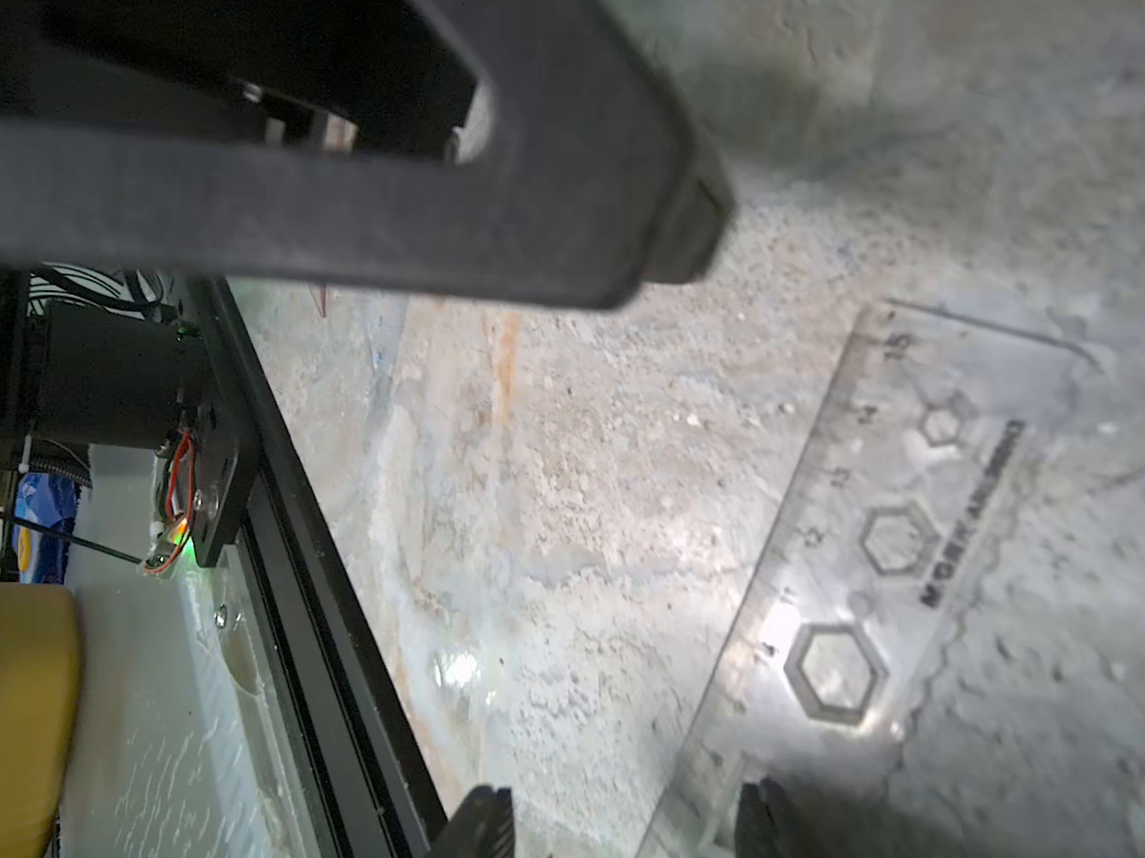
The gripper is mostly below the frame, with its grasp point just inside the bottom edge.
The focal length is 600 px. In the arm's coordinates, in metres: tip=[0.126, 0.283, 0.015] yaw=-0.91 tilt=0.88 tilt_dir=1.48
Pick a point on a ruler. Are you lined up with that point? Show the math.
Ruler: at (945, 409)
Where the gripper would land if lowered straight down: (673, 786)
Offset right in the picture ~ 0.045 m
Offset up in the picture ~ 0.058 m
Picture right, in the arm's axes = (cos(yaw), sin(yaw)) = (cos(-0.91), sin(-0.91)) = (0.614, -0.790)
Picture up, in the arm's axes = (-sin(yaw), cos(yaw)) = (0.790, 0.614)
Move = offset right * picture right + offset up * picture up = 0.045 * (0.614, -0.790) + 0.058 * (0.790, 0.614) = (0.073, 0.000) m
Goal = tip + move = (0.126, 0.283) + (0.073, 0.000) = (0.199, 0.283) m
Length of the move = sqrt(0.073**2 + 0.000**2) = 0.073 m
Lined up (within 0.02 m)? 0.073 >= 0.02, so no
